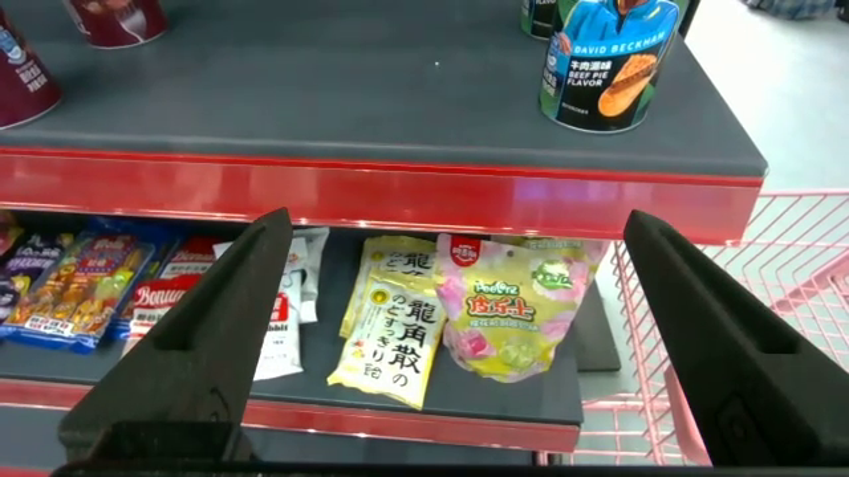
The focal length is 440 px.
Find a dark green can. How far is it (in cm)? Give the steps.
Location: (612, 60)
Edge pixels: (549, 48), (655, 72)
Apparent size = √((655 − 549)² + (72 − 48)²) = 109 px
Real size ≈ 5.7 cm
Depth = focal length × real size ÷ apparent size = 440 × 5.7 ÷ 109 = 23.0 cm
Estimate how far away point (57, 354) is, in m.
0.628
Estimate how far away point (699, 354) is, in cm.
9.3
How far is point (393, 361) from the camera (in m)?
0.587
